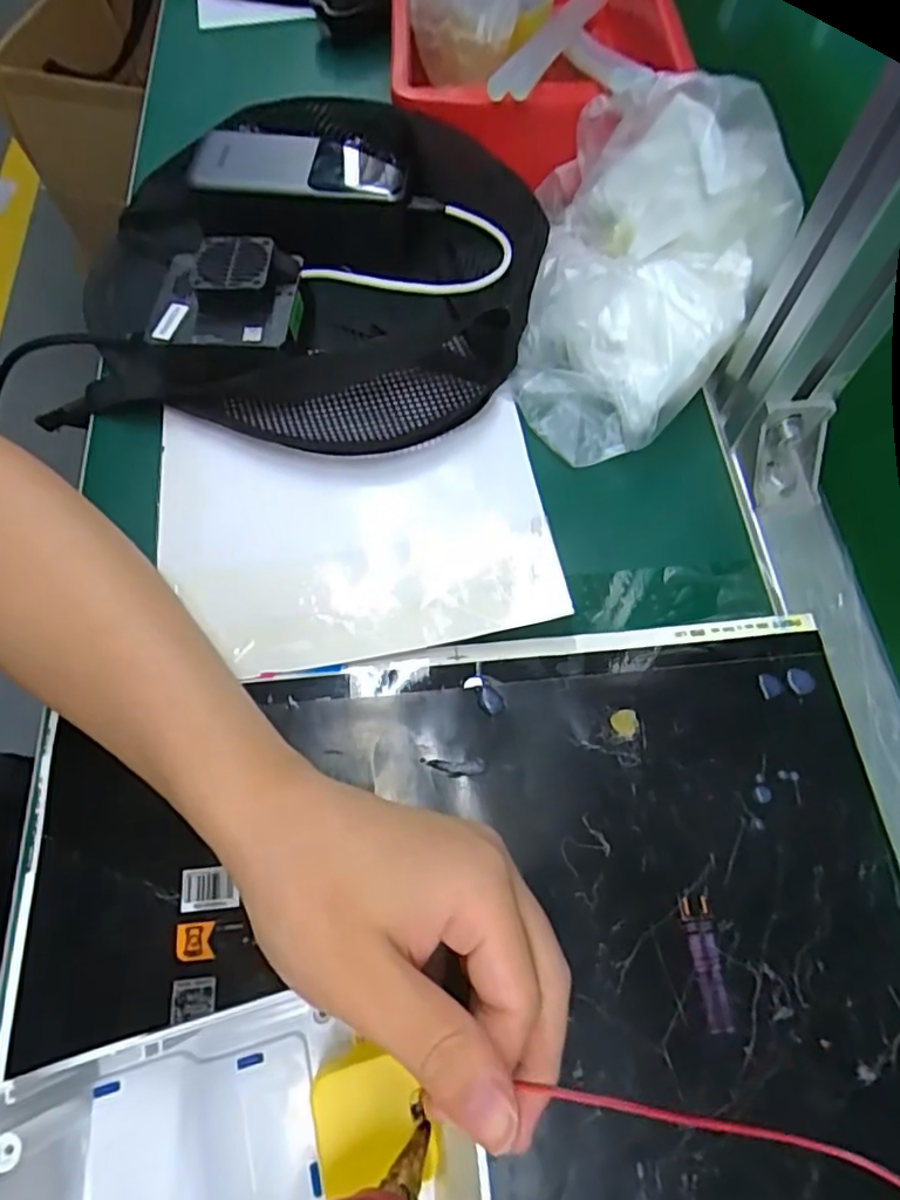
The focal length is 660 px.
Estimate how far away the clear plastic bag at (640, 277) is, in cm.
35.3
